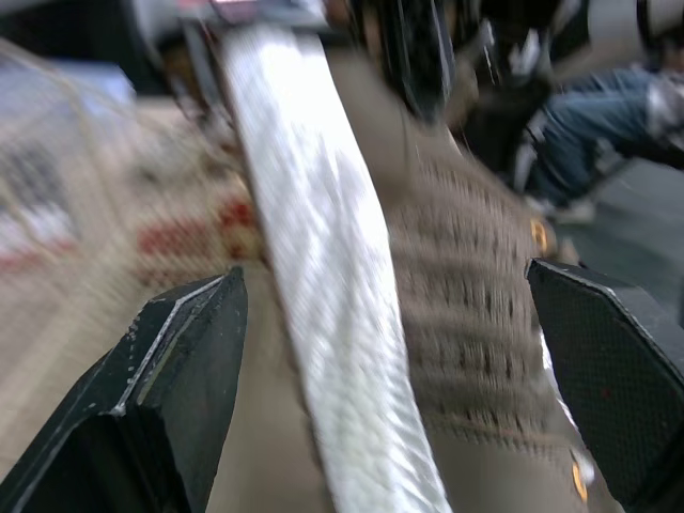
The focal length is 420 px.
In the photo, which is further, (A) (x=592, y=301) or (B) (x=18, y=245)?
(B) (x=18, y=245)

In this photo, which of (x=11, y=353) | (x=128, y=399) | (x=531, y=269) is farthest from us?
(x=11, y=353)

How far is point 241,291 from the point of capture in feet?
0.328

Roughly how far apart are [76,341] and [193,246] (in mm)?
112

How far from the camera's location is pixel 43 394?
0.279 meters

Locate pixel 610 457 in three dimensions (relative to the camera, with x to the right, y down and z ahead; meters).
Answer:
(0.046, 0.035, 0.072)

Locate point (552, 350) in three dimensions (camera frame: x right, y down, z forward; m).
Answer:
(0.047, 0.022, 0.095)

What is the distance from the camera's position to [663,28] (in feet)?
0.909

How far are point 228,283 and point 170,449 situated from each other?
38 millimetres

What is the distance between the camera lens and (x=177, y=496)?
2.50 inches

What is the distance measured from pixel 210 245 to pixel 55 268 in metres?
0.153

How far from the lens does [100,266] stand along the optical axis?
0.366m

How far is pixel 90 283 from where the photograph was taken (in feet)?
1.176

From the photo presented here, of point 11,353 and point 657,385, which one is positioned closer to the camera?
point 657,385

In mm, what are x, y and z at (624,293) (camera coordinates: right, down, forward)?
(50, 7, 73)

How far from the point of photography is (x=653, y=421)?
0.061m

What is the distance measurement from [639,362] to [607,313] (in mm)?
10

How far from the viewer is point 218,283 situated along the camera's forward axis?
88mm

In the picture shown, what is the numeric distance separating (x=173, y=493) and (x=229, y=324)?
3.3cm

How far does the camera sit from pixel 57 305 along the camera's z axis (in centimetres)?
34.2

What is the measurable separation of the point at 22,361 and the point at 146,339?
0.313 meters

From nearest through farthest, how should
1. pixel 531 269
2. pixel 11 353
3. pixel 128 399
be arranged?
pixel 128 399 < pixel 531 269 < pixel 11 353

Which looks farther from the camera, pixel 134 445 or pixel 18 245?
pixel 18 245
